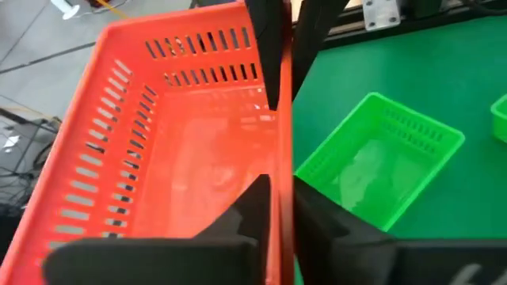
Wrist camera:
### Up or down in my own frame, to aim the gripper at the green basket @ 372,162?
It's down in the gripper's frame.

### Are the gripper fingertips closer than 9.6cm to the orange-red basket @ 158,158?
No.

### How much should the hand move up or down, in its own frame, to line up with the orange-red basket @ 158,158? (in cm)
You'd move 2.5cm down.

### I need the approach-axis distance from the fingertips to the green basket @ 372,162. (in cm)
Close to 20.9cm.

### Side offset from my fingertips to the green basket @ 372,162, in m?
0.141m right, more or less.

